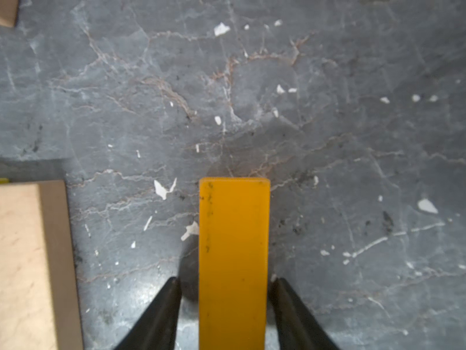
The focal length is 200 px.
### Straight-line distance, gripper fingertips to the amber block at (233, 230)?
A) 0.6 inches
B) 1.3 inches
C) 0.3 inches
B

